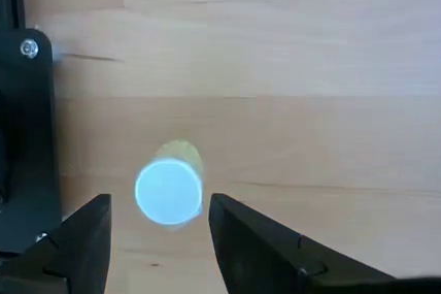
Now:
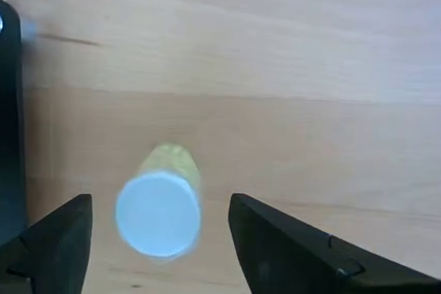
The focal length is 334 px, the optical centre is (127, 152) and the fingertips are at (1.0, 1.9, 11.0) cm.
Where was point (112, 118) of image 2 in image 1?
[129, 119]
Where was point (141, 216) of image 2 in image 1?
[155, 193]
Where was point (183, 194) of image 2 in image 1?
[189, 177]
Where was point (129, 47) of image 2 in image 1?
[141, 61]
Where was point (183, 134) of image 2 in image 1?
[191, 131]
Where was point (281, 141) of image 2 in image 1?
[275, 133]
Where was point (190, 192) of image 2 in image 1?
[194, 175]
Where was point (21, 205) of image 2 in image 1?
[55, 198]
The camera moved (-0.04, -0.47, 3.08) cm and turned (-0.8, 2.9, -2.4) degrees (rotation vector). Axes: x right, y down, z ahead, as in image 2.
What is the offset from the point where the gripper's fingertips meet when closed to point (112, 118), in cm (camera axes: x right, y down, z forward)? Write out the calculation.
Match in image 1: (129, 119)
Lens distortion: small
Corrected for the turn = (129, 119) rotated by (0.8, -2.9, 2.4) degrees = (114, 114)
Shift in y = 114 − 118 = -4 px, too small to triangulate
Depth ≈ 16.5 cm
Right of the camera = (x − centre x) × depth / focal length = (112 − 127) × 16.5 / 334 = -0.7 cm
Down from the camera = (y − centre y) × depth / focal length = (118 − 152) × 16.5 / 334 = -1.7 cm
From the fingertips = (right, down, depth) − fingertips = (-0.7, -1.7, 16.5) − (1.0, 1.9, 11.0) = (-1.7, -3.6, 5.5) cm
If I closed now, would that point be between the fingertips? no
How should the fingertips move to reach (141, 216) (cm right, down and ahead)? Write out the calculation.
Match in image 1: (155, 193)
Lens distortion: small
Corrected for the turn = (155, 193) rotated by (0.8, -2.9, 2.4) degrees = (136, 189)
Shift in y = 189 − 216 = -27 px
Pixels from centre = 189 − 152 = 37 px
Depth = (focal length × move down − pixels from centre × move ahead) / shift = (334 × (-0.47) − 37 × 3.08) / (-27) = (-156.98 − 113.96) / (-27) = -270.94 / (-27) = 10.0 cm
Right of the camera = (x − centre x) × depth / focal length = (141 − 127) × 10.0 / 334 = 0.4 cm
Down from the camera = (y − centre y) × depth / focal length = (216 − 152) × 10.0 / 334 = 1.9 cm
From the fingertips = (right, down, depth) − fingertips = (0.4, 1.9, 10.0) − (1.0, 1.9, 11.0) = (-0.6, 0.0, -1.0) cm
If I closed now, would that point be between the fingertips? yes
